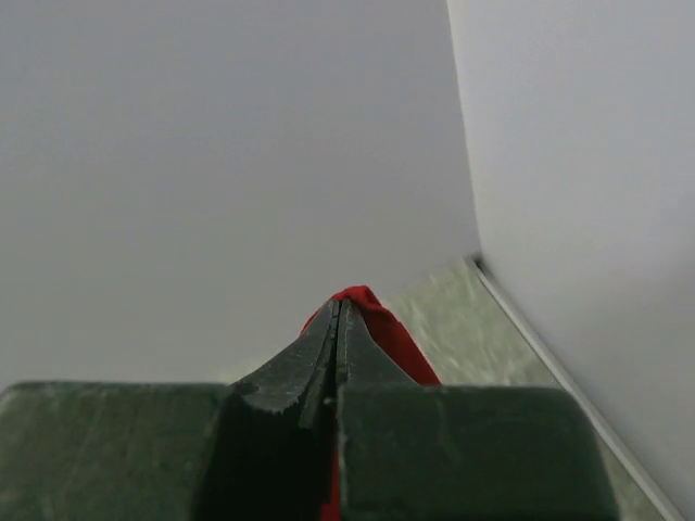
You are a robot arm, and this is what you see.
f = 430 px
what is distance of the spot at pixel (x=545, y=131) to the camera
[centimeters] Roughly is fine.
I'd say 41 cm.
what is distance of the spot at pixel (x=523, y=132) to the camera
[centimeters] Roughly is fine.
I'd say 44 cm.
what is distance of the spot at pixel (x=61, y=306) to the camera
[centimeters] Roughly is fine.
I'd say 58 cm.
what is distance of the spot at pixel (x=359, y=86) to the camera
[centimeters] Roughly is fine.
I'd say 51 cm.
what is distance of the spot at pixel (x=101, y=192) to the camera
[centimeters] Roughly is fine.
I'd say 50 cm.
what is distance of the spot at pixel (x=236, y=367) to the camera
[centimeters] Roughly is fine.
I'd say 77 cm.
